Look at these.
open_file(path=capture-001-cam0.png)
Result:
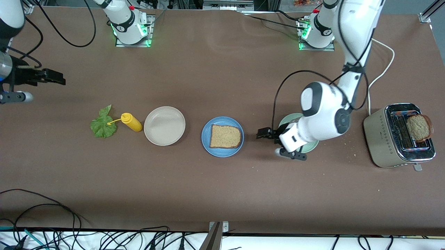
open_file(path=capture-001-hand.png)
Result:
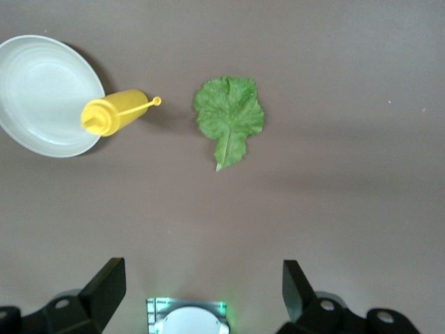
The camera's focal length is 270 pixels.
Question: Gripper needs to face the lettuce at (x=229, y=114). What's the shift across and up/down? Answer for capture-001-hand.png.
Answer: Approximately 0.9 inches right and 4.5 inches up.

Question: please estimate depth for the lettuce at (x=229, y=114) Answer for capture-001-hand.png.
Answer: It's 18.0 inches away.

